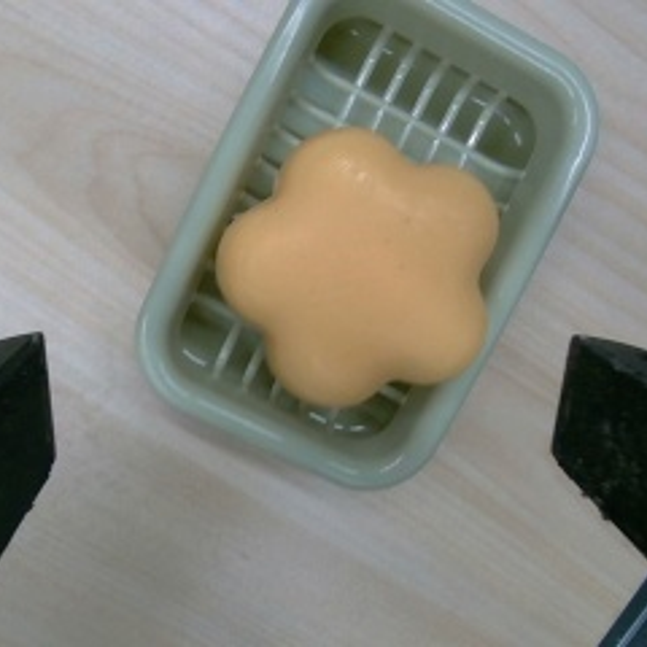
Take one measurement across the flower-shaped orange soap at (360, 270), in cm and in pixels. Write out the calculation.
Real size ≈ 5.8 cm
Edge pixels: (305, 399), (408, 159)
Apparent size = √((408 - 305)² + (399 - 159)²) = 261 px
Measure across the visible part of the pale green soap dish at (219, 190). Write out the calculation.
Real size ≈ 8.6 cm
Edge pixels: (217, 151), (516, 301)
Apparent size = √((516 - 217)² + (301 - 151)²) = 335 px
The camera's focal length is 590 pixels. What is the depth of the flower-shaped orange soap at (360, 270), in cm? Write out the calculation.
Depth = focal length × real size / apparent size = 590 × 5.8 / 261 = 13.1 cm
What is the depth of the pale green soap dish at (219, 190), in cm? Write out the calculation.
Depth = focal length × real size / apparent size = 590 × 8.6 / 335 = 15.1 cm
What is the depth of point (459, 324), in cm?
13.0
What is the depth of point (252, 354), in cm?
17.4
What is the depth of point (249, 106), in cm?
14.9
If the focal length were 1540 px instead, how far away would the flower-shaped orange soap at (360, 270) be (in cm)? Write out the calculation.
Depth = focal length × real size / apparent size = 1540 × 5.8 / 261 = 34.2 cm
